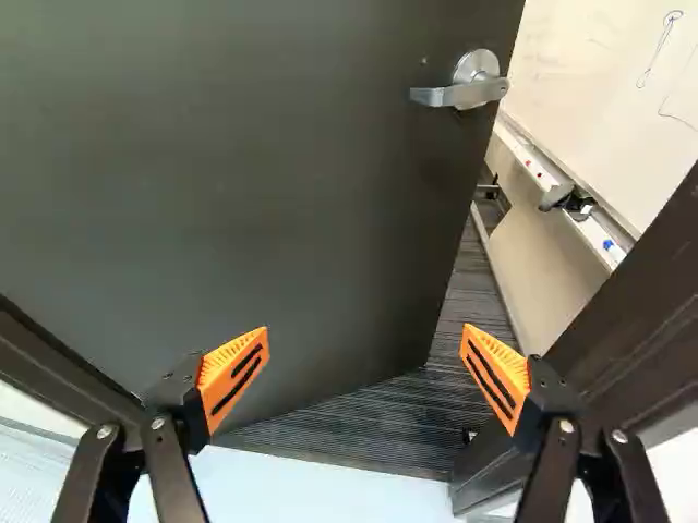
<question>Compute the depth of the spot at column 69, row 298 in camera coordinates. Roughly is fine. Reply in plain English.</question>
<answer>The distance between the camera and the spot at column 69, row 298 comes out to 43 centimetres.</answer>
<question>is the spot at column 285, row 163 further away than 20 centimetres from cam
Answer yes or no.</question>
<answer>yes</answer>
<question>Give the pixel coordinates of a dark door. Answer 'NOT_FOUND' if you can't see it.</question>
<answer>column 241, row 173</answer>
